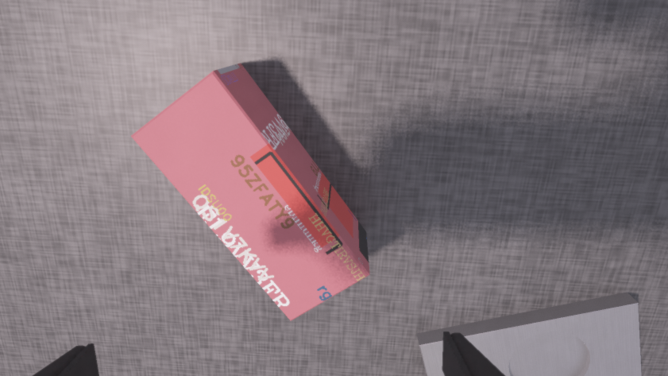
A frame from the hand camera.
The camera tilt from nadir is 20 degrees.
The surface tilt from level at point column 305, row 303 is 0 degrees.
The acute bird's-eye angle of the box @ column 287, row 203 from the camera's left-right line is 55 degrees.
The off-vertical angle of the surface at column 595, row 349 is 90 degrees.
